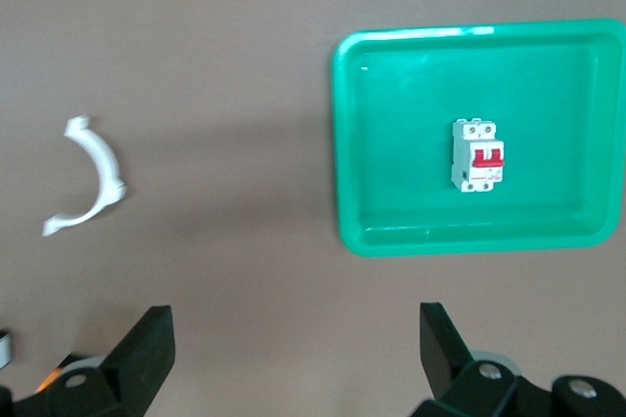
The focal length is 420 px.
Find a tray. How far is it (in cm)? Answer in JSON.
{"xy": [474, 242], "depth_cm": 50.5}
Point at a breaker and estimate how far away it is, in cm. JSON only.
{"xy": [479, 155], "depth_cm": 44.2}
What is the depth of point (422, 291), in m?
0.55
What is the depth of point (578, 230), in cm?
50.6
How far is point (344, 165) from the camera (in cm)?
48.8
